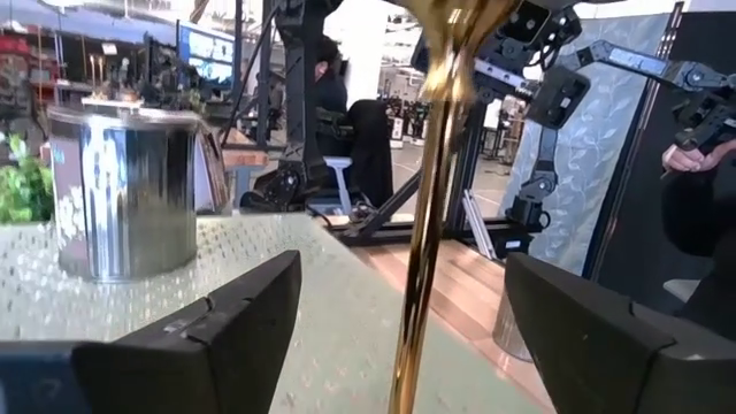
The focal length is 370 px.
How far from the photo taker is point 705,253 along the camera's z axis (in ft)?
3.075

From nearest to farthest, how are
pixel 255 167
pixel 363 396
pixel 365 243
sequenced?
1. pixel 363 396
2. pixel 365 243
3. pixel 255 167

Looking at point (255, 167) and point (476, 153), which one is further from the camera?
point (255, 167)

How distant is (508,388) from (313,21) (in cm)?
56.4

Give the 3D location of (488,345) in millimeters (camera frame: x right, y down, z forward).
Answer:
(147, 169, 462)

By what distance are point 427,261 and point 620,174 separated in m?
2.614

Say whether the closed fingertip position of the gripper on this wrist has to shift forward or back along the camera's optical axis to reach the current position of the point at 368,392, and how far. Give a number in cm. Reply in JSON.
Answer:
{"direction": "forward", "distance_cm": 4.4}

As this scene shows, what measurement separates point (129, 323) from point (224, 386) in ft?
0.492

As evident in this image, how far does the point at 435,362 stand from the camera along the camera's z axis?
179 millimetres

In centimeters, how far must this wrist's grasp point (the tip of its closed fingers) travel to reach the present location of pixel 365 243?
62.4

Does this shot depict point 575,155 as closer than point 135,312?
No

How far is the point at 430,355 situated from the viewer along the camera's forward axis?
0.183 metres

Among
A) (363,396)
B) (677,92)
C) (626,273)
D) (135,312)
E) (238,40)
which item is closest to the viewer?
(363,396)

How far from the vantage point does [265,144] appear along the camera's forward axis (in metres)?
1.754

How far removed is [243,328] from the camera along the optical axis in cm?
6.8

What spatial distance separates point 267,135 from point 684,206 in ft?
5.101

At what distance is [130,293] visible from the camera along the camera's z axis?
7.97 inches

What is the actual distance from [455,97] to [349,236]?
2.125 ft

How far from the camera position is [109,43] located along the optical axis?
163.02 inches

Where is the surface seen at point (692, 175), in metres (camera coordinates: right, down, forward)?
(0.709, -0.076, 0.809)

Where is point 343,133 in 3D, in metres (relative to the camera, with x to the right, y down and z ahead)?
(-0.117, -0.328, 1.610)

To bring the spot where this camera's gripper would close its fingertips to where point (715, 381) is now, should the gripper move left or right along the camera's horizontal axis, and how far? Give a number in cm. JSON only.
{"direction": "right", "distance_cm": 3.6}

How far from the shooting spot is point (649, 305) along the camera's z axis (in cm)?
227.9

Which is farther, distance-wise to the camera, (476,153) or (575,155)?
(575,155)

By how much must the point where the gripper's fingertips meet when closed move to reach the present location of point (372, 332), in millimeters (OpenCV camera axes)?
(-9, 45, 85)

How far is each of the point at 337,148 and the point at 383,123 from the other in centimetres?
28.5

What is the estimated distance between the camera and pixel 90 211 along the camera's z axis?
0.655 ft
